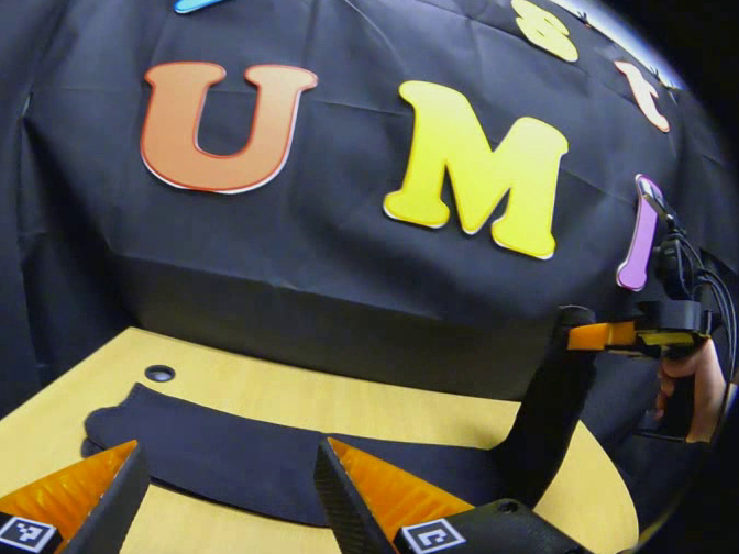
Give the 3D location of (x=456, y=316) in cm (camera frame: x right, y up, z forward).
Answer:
(16.2, -7.4, 62.6)

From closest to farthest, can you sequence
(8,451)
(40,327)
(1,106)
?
(8,451), (1,106), (40,327)

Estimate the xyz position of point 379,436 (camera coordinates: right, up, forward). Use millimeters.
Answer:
(34, -282, 512)

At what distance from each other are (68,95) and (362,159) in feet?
1.917

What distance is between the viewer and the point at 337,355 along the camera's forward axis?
0.649 m

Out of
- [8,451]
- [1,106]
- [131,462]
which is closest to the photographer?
[131,462]

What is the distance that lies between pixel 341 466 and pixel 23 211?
757mm

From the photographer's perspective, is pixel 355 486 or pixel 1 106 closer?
pixel 355 486

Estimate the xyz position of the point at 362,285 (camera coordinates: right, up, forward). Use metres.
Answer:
(-0.012, -0.016, 0.601)

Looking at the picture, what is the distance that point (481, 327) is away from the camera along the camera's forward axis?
0.639m

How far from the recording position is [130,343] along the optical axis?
1.782ft

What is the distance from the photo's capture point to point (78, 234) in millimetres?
509

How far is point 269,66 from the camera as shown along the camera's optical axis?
20.61 inches

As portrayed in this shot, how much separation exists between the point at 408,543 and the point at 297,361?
0.617 m

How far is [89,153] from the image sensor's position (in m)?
0.465

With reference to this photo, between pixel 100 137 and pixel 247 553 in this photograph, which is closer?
pixel 247 553

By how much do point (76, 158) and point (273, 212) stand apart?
1.323 ft

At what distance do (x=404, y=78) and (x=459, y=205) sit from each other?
268mm

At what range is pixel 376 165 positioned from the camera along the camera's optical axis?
566 millimetres

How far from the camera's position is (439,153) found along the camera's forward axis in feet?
1.849

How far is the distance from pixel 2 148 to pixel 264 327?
0.671 meters

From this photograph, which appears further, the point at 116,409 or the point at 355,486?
the point at 116,409

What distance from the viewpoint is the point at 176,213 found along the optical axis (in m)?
0.541
